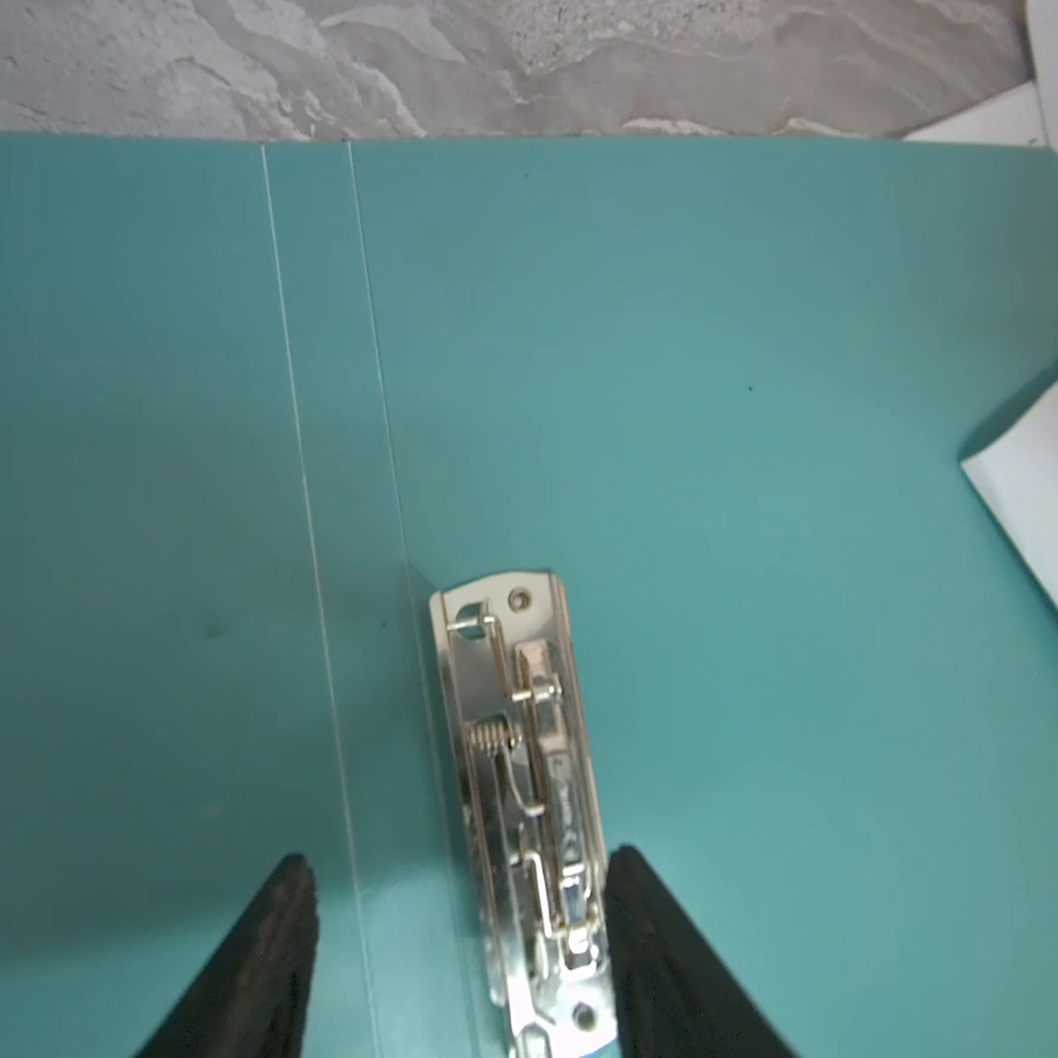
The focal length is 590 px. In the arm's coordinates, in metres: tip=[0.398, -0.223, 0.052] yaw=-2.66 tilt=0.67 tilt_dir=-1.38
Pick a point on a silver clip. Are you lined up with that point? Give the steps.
Silver clip: pixel (513, 733)
Spot straight below the gripper: (416, 828)
Offset right in the image ~ 0.015 m
Offset up in the image ~ 0.020 m
Image right, in the arm's axes = (cos(yaw), sin(yaw)) = (cos(-2.66), sin(-2.66)) = (-0.886, -0.463)
Image up, in the arm's axes = (-sin(yaw), cos(yaw)) = (0.463, -0.886)
Move = offset right * image right + offset up * image up = 0.015 * (-0.886, -0.463) + 0.020 * (0.463, -0.886) = (-0.004, -0.025) m
Goal = tip + move = (0.398, -0.223) + (-0.004, -0.025) = (0.394, -0.248) m
Distance to move = sqrt((-0.004)**2 + (-0.025)**2) = 0.025 m
Lined up (within 0.02 m)? 0.025 >= 0.02, so no
